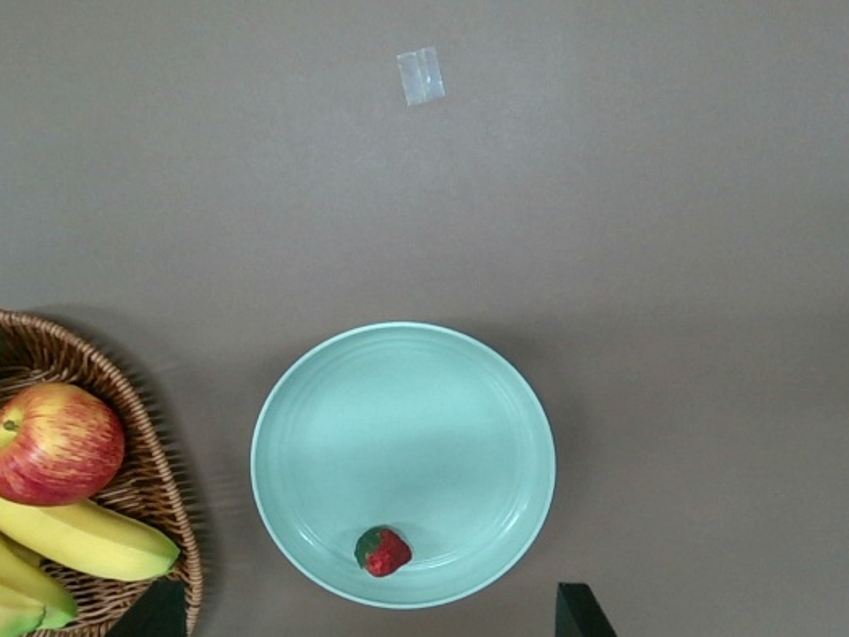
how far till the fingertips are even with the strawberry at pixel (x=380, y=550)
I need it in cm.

~24.3 cm.

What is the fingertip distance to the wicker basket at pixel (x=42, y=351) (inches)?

~13.0 in.

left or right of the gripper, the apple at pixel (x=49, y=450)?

Left.

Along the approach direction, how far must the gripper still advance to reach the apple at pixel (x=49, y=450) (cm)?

~18.7 cm.

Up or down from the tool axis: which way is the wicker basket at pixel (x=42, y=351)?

Up.

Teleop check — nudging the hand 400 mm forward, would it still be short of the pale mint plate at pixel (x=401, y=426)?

No.

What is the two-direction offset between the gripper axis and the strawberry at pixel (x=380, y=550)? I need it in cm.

Left: 1.1 cm and down: 8.5 cm.

